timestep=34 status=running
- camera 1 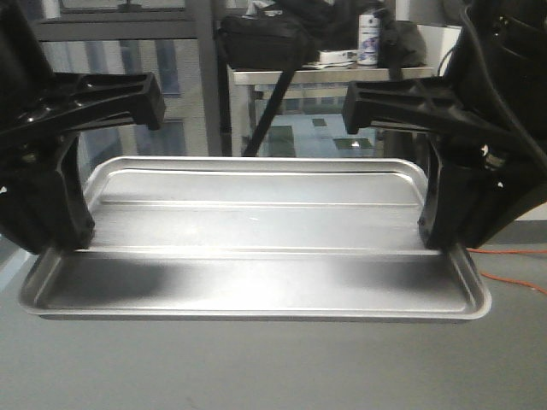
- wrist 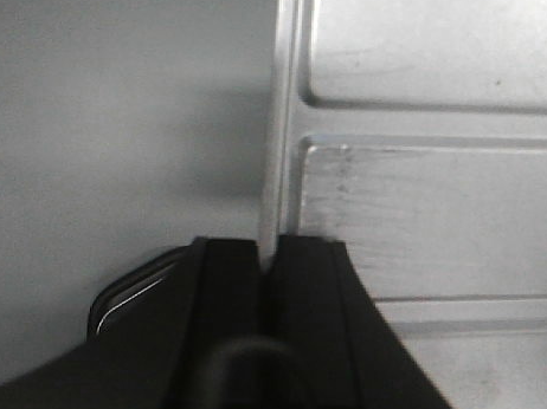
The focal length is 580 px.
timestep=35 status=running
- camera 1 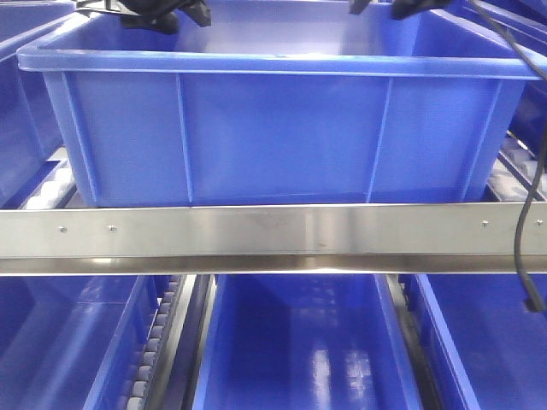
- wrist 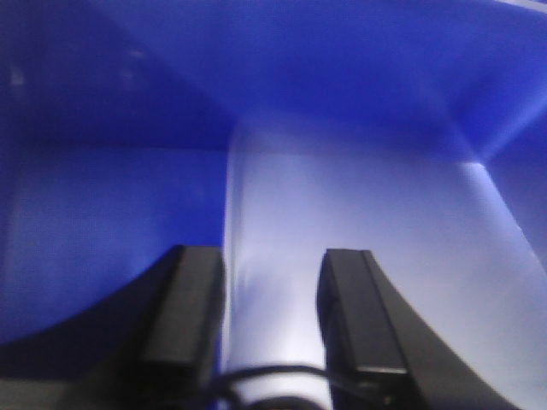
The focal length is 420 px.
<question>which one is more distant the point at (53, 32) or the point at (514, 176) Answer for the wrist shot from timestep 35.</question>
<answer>The point at (514, 176) lies farther out.</answer>
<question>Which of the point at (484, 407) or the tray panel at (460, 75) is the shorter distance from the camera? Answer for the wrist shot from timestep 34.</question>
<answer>The tray panel at (460, 75), I think.</answer>
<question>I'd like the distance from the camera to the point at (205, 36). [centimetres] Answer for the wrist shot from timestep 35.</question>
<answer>Maybe 25.4 centimetres.</answer>
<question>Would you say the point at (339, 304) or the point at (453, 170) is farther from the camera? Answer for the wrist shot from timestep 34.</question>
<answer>The point at (453, 170), by depth.</answer>
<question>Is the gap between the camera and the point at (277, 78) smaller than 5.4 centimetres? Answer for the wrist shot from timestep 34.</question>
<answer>no</answer>
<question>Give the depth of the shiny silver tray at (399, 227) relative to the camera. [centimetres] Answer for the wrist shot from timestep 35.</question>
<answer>It's about 35.7 centimetres away.</answer>
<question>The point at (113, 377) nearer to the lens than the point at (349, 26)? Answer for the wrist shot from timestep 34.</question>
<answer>yes</answer>
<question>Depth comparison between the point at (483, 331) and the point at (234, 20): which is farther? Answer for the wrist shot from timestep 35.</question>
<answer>Probably the point at (483, 331).</answer>
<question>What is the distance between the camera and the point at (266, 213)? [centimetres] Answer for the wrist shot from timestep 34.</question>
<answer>Roughly 13.0 centimetres from the viewpoint.</answer>
